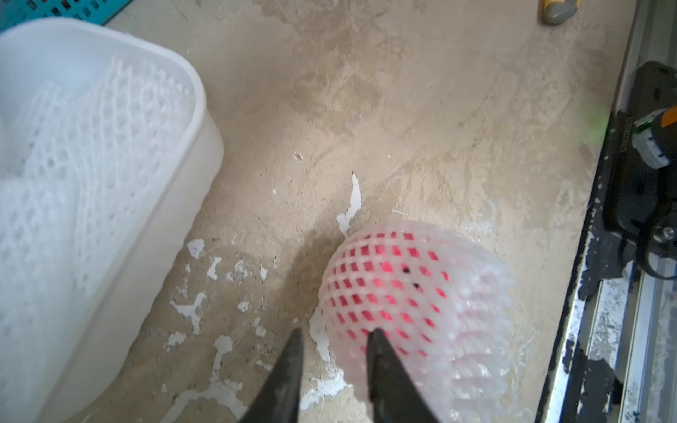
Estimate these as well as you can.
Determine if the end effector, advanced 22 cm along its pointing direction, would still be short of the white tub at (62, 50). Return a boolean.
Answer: False
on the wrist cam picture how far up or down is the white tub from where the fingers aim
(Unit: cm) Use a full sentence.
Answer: To line the gripper up with the white tub in its own frame, it must move 10.7 cm up.
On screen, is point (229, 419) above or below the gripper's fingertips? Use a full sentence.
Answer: In the frame, point (229, 419) is below the gripper's fingertips.
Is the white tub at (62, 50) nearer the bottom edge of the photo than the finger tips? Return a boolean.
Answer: False.
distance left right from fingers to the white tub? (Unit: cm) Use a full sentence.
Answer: The horizontal offset in the image from the tool tip to the white tub is 20.6 cm left.
